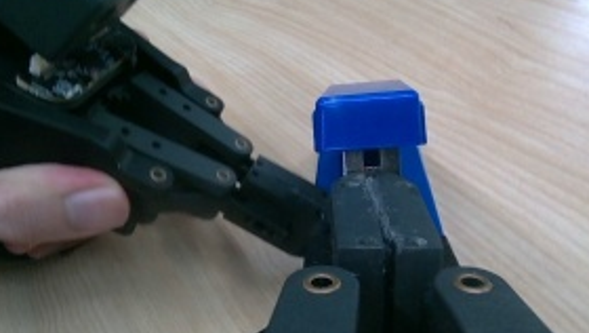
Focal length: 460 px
The photo places the point at x=280, y=268 at a depth of 192 mm.
The distance between the lens and the blue end cap located at x=371, y=116 is 142 mm.
The distance from the camera to the point at x=116, y=287 is 199 mm.
The depth of the point at x=556, y=213 is 188 mm.
Between the point at x=556, y=213 and the blue end cap located at x=371, y=116, the distance is 107 mm.
The point at x=308, y=167 is at a depth of 235 mm.
